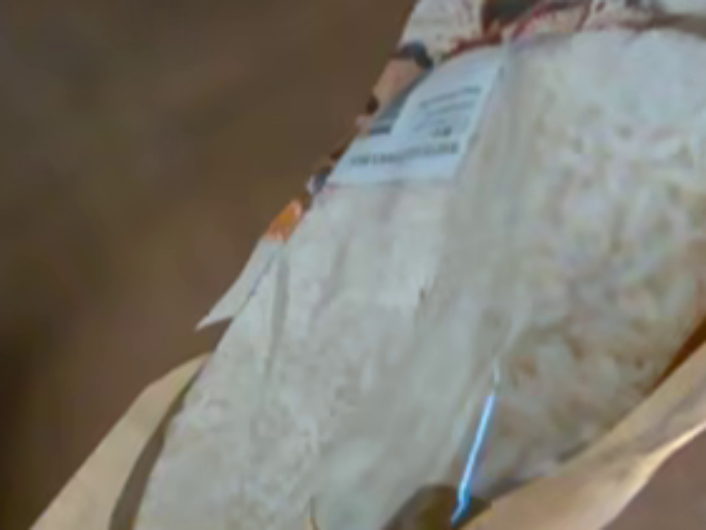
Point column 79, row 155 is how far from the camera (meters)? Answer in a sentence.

The range from the camera to point column 79, row 155 is 0.320 m.

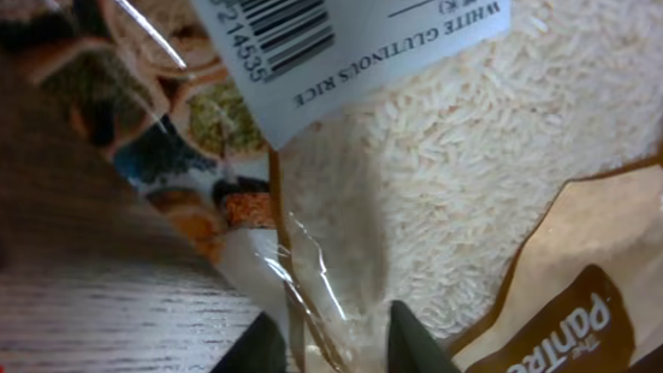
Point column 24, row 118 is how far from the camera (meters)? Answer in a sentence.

The range from the camera to point column 24, row 118 is 0.067 m.

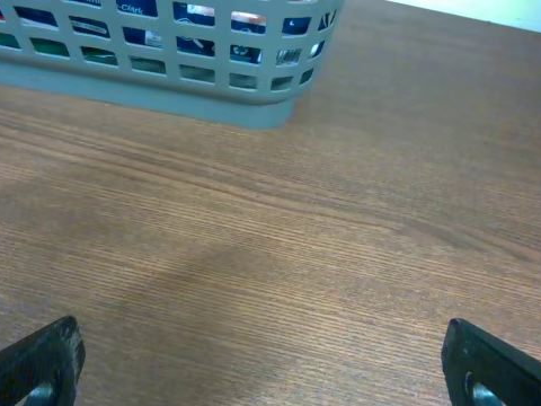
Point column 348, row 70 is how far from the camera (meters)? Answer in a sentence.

The range from the camera to point column 348, row 70 is 0.397 m.

